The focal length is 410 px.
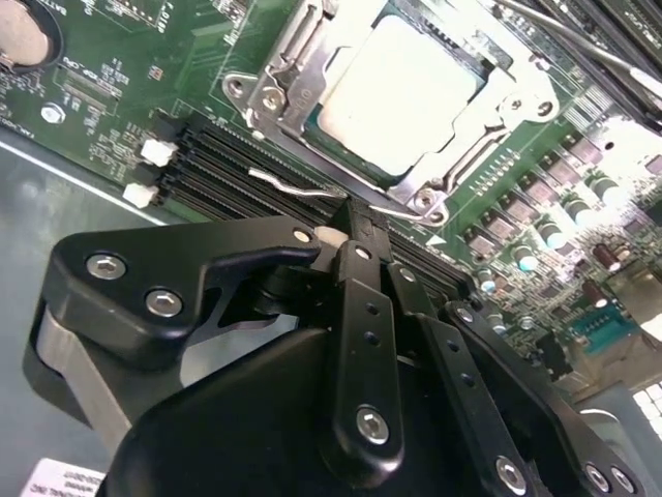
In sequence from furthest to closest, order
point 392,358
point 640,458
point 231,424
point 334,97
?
point 640,458 > point 334,97 > point 392,358 > point 231,424

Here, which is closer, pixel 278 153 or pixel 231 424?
pixel 231 424

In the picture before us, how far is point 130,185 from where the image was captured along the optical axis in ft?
0.490

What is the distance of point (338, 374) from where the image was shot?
0.071 m

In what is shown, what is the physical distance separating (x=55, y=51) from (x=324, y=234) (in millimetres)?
110

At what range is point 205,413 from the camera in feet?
0.199

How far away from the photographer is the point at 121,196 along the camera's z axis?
0.550ft

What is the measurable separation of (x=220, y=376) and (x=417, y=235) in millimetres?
129

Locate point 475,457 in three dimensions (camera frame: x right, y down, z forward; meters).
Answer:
(0.024, 0.034, 0.066)

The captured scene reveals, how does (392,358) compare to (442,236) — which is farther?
(442,236)

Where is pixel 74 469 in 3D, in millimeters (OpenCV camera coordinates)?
(-63, 55, 99)

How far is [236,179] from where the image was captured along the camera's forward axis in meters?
0.163

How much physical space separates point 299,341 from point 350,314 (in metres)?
0.012

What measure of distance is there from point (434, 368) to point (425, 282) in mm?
107

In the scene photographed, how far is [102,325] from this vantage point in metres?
0.067

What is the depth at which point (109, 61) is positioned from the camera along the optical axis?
0.140 metres

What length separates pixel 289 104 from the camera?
14.2 cm

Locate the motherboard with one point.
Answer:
(125, 84)
